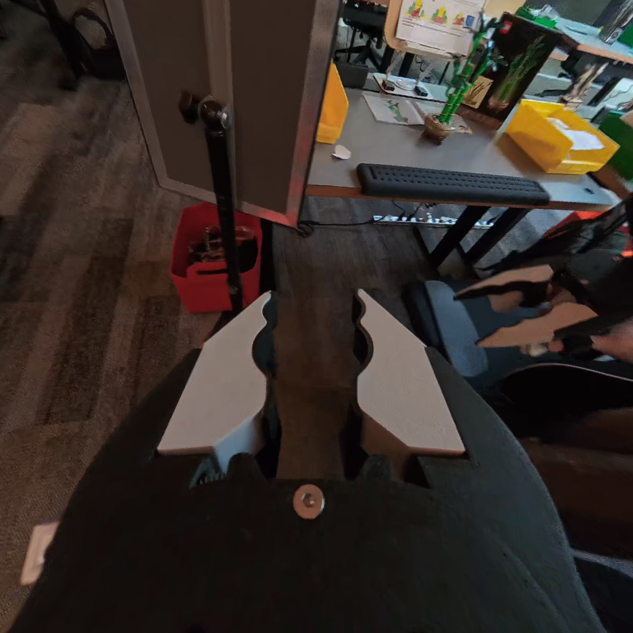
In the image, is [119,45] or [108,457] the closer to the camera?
[108,457]

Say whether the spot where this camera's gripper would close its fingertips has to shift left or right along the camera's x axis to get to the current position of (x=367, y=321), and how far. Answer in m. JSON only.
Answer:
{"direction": "right", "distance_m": 0.021}

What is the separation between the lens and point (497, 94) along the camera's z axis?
0.962 metres

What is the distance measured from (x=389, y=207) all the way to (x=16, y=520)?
2.206 meters

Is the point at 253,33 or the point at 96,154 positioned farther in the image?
the point at 96,154

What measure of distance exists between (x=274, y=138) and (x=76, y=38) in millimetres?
2822

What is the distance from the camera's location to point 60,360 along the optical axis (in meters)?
1.000

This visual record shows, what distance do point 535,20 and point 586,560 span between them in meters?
3.502

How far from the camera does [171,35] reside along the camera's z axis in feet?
0.966

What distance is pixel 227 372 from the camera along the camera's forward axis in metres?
0.084

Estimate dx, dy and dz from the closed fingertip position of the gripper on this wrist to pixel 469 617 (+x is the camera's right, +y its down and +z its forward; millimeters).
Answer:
(22, 57, -115)

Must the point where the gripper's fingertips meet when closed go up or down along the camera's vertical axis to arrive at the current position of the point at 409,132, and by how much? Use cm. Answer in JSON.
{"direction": "up", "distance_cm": 60.3}

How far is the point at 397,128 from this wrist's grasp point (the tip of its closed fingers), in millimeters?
992

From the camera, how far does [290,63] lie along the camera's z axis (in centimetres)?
29.7

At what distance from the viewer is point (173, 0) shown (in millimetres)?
272

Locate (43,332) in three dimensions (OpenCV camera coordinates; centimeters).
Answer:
(-106.8, 6.3, 103.8)

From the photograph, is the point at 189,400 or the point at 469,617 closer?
the point at 469,617

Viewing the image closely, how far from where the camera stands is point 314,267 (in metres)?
1.462

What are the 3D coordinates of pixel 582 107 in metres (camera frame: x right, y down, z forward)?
(1.239, -0.974, 1.236)

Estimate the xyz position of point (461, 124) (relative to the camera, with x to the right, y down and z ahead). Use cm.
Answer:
(54.4, -72.0, 99.8)

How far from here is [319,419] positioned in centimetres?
106.6

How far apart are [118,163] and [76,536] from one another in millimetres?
2133

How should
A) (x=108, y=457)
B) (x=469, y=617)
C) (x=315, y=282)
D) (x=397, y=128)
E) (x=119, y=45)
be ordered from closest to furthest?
(x=469, y=617)
(x=108, y=457)
(x=119, y=45)
(x=397, y=128)
(x=315, y=282)

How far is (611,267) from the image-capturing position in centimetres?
27.1

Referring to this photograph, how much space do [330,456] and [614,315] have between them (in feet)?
3.129

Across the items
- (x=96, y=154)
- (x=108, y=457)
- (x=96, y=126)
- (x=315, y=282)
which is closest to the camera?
(x=108, y=457)

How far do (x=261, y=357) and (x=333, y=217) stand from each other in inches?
68.12
